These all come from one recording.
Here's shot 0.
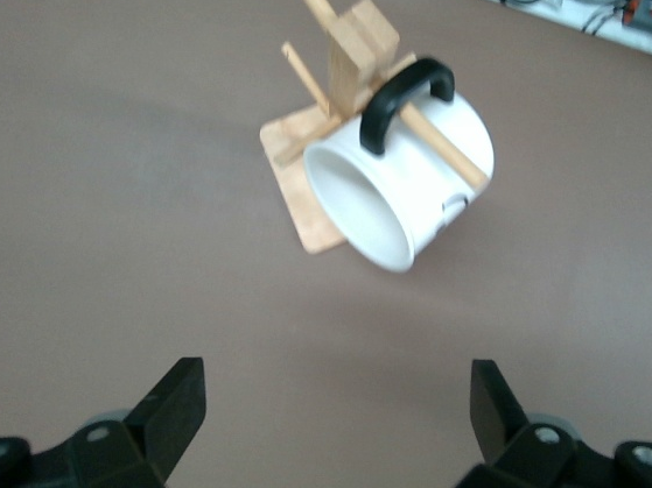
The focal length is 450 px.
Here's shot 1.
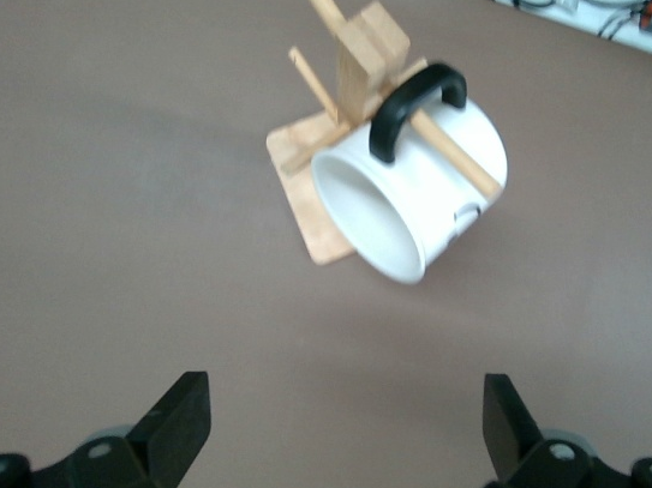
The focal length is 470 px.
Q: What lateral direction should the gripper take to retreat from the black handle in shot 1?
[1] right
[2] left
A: 2
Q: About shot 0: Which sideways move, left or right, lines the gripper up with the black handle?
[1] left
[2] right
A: 2
